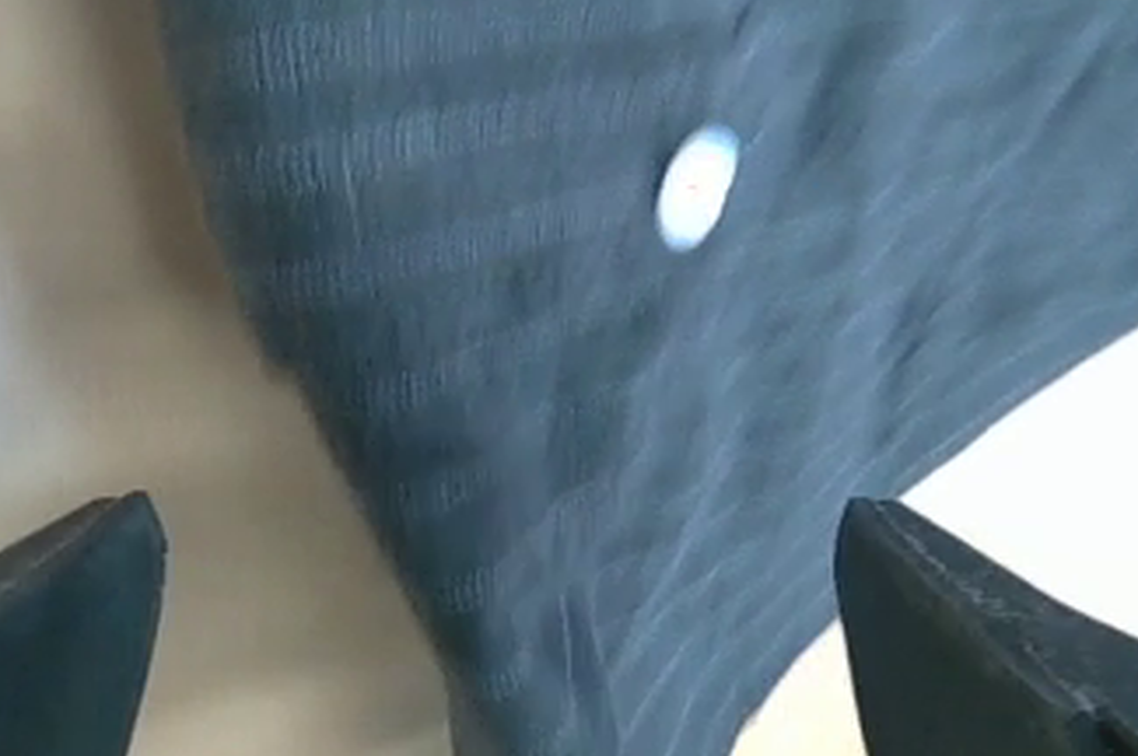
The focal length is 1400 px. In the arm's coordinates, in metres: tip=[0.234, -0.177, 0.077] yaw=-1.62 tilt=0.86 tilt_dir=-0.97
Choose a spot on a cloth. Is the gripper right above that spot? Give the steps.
Cloth: pixel (751, 43)
Spot straight below the gripper: (151, 346)
Offset right in the image ≈ 0.105 m
Offset up in the image ≈ 0.030 m
Image right, in the arm's axes = (cos(yaw), sin(yaw)) = (cos(-1.62), sin(-1.62)) = (-0.049, -0.999)
Image up, in the arm's axes = (-sin(yaw), cos(yaw)) = (0.999, -0.049)
Move = offset right × image right + offset up × image up = 0.105 × (-0.049, -0.999) + 0.030 × (0.999, -0.049) = (0.025, -0.106) m
Goal = tip + move = (0.234, -0.177) + (0.025, -0.106) = (0.259, -0.283) m
Distance to move = √(0.025² + (-0.106)²) = 0.109 m
Lined up (within 0.02 m)? 0.109 ≥ 0.02, so no
